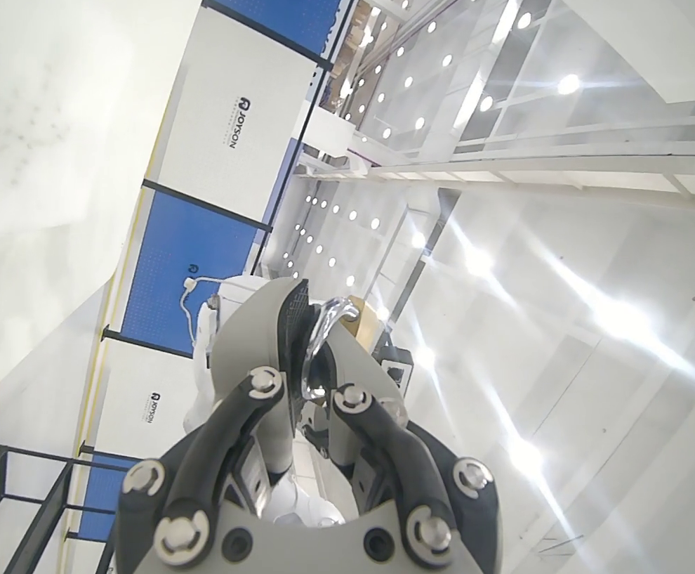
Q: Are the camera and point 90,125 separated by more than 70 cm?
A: no
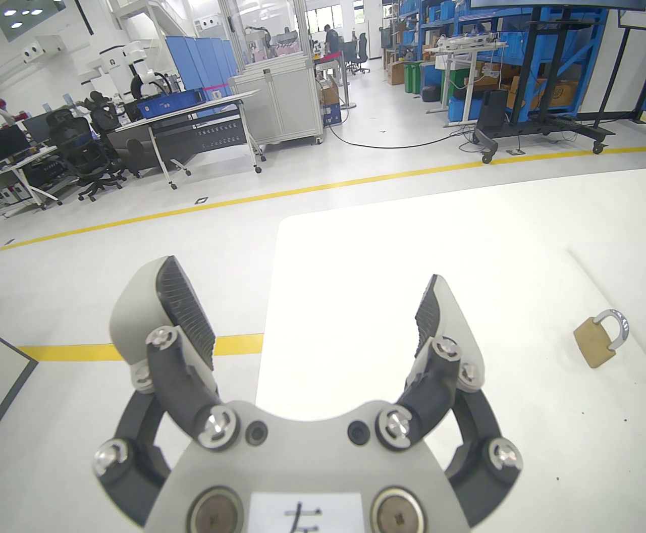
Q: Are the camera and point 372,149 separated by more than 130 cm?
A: yes
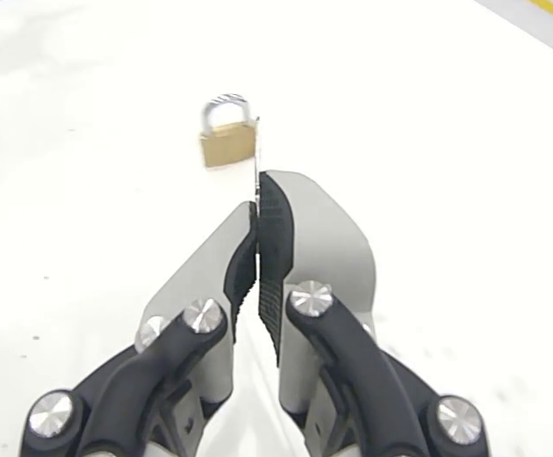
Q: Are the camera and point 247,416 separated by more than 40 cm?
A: no
